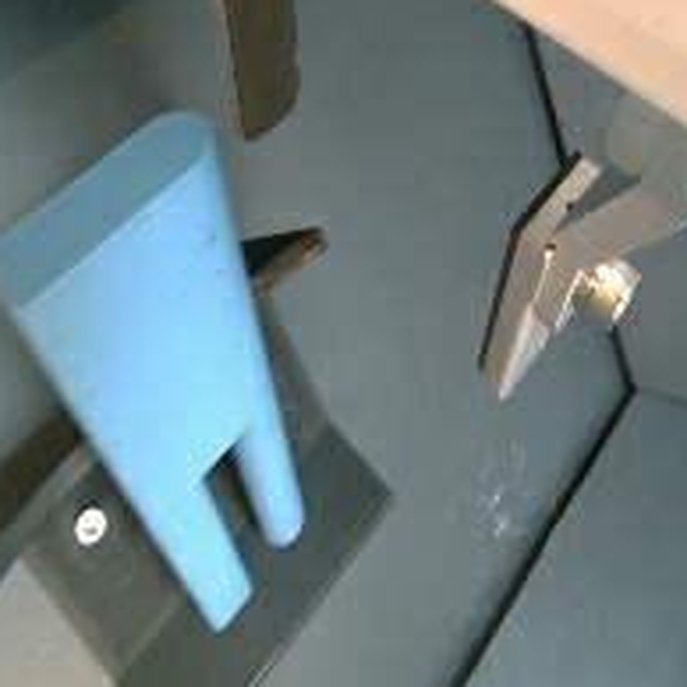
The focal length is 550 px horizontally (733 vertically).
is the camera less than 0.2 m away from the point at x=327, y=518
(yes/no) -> No
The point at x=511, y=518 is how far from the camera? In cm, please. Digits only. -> 34.4
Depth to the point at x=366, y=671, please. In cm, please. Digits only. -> 29.0
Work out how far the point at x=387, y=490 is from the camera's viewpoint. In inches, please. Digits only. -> 9.7
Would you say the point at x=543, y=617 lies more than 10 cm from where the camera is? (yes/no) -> Yes
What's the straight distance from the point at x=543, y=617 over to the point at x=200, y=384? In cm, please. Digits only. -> 26.4
